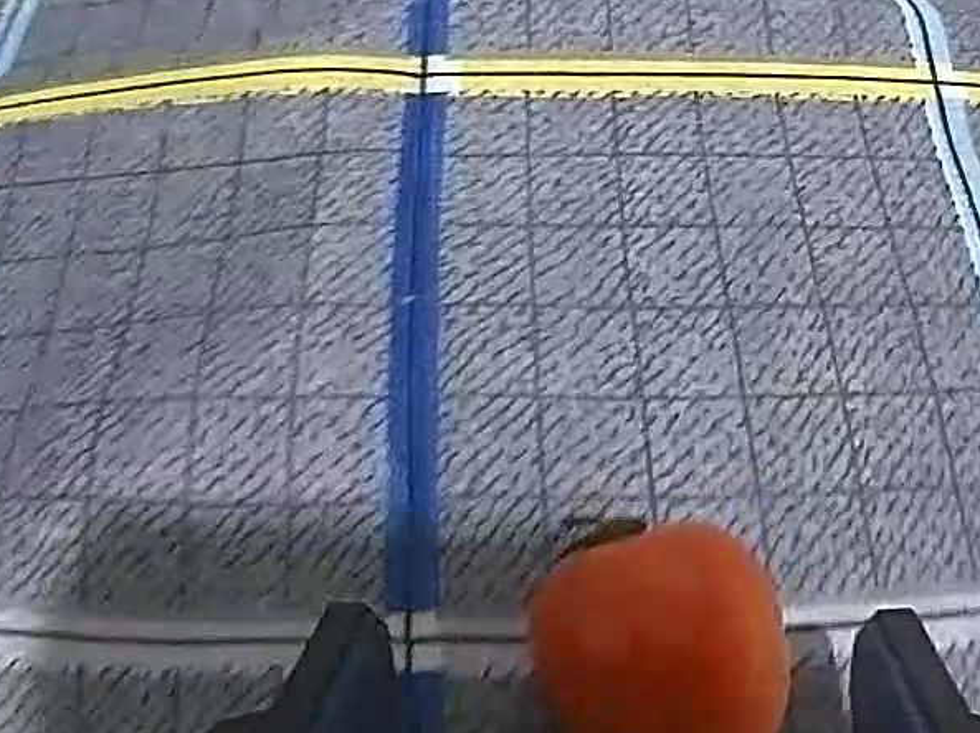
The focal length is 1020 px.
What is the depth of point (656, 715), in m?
0.111
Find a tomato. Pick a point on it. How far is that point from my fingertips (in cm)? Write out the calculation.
Where the fingertips would meet: pixel (613, 623), depth ≈ 13.1 cm
Tomato: pixel (655, 633), depth ≈ 11.2 cm
Ahead = object depth − fingertip depth = 11.2 − 13.1 = -1.9 cm
Right of the fingertips ≈ 0.5 cm
Down from the fingertips ≈ -0.4 cm
Straight-line distance = √(ahead² + right² + down²) = √((-1.9)² + 0.5² + (-0.4)²) = 2.0 cm
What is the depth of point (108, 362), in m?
0.155
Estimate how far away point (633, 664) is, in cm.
11.1
